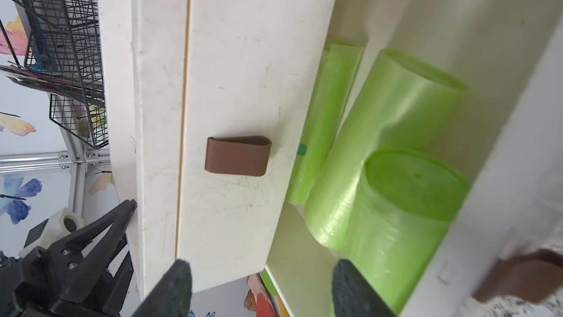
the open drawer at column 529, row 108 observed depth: 0.076 meters.
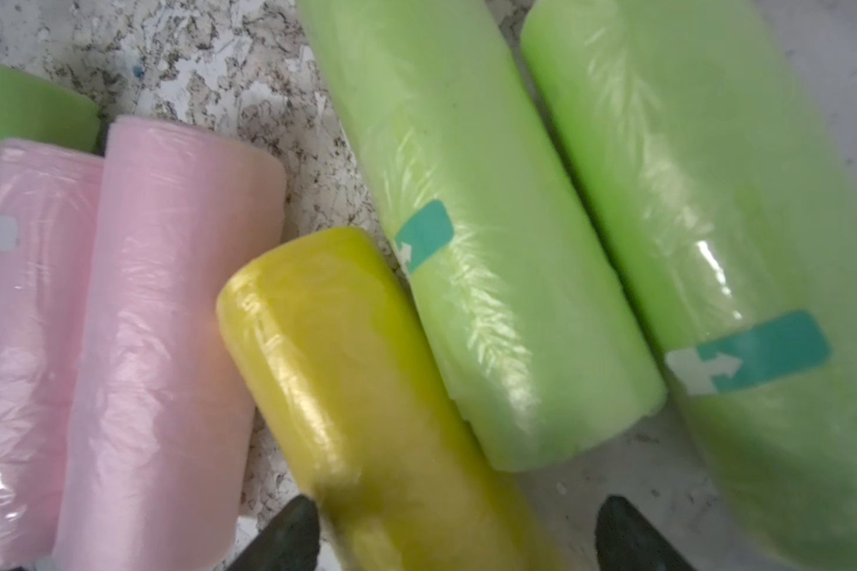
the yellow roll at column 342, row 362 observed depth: 0.095 meters.
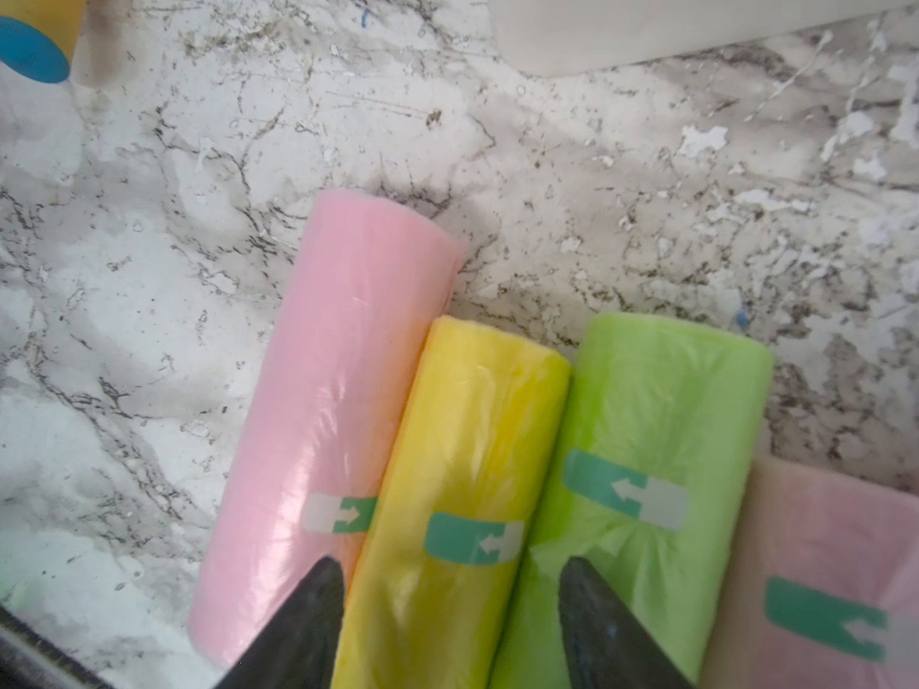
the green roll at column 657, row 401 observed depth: 0.098 meters.
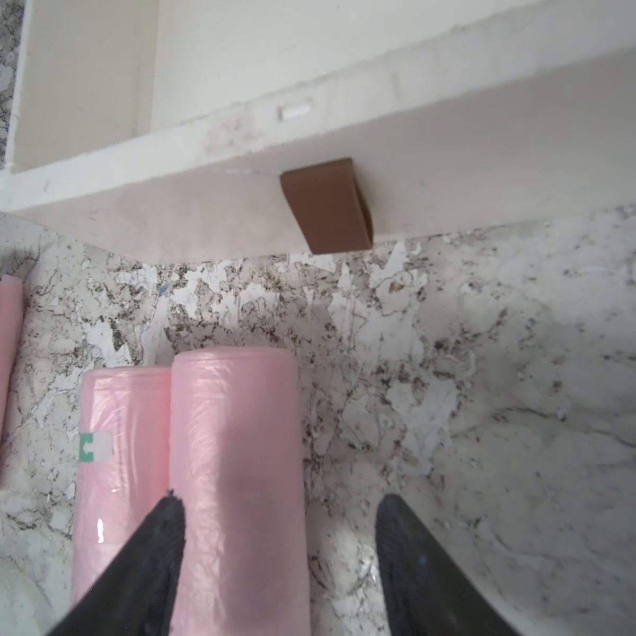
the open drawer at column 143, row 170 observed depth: 0.103 meters.
